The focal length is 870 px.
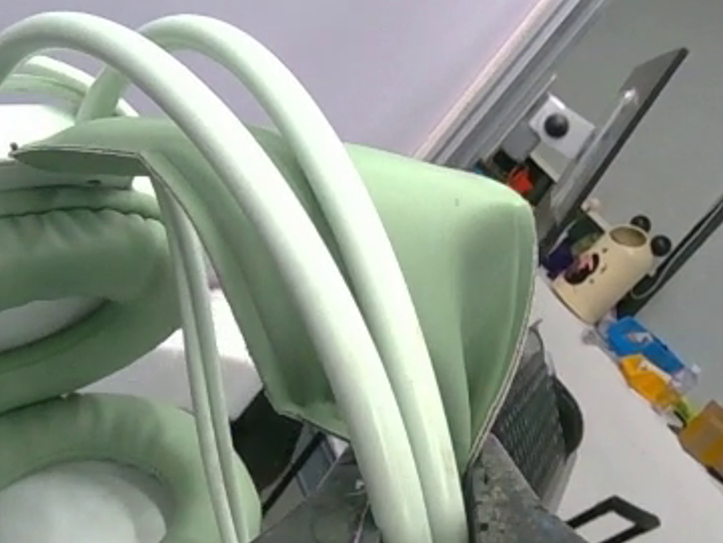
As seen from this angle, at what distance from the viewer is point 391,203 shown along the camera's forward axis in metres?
0.119

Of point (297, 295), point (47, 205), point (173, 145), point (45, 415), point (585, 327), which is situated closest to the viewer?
point (297, 295)

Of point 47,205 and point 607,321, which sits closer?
point 47,205

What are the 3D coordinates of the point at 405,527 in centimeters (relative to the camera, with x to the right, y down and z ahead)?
(0.5, 2.9, 9.7)

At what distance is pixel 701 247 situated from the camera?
296.8cm

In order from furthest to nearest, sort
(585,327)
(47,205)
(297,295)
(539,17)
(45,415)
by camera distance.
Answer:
(585,327)
(539,17)
(45,415)
(47,205)
(297,295)

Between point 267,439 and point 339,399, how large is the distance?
18.00 inches

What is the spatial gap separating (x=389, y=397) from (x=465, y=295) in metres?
0.025

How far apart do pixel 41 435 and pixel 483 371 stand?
0.156 m

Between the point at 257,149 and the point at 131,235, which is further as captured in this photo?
the point at 131,235

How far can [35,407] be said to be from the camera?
23.9 centimetres

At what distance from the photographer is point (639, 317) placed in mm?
3002

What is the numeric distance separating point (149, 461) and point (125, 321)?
0.041 meters

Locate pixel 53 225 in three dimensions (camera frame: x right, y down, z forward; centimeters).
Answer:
(-6.7, -1.0, 19.9)

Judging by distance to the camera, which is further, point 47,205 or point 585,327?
point 585,327

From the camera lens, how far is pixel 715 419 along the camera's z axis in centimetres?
238.7

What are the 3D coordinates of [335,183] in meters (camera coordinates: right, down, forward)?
(-0.003, -0.011, 0.110)

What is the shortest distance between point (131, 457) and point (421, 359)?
0.157m

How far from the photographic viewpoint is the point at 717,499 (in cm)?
217.4

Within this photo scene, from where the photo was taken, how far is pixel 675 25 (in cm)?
346.0

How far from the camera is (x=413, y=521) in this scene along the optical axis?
0.098m

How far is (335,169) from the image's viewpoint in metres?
0.111

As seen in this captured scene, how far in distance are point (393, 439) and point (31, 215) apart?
12.8cm
